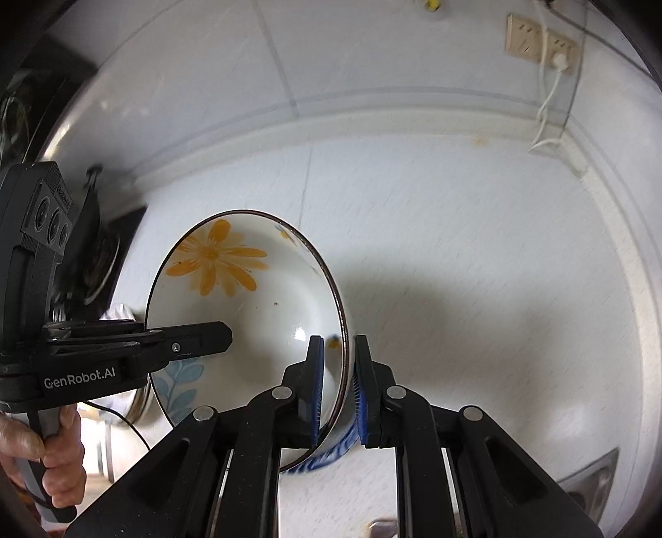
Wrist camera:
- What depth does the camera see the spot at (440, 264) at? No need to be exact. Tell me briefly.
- Looks like 28 cm.
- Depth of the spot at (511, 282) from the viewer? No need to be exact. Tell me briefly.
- Depth: 24 cm.
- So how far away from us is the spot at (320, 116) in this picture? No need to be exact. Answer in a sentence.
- It's about 39 cm away.
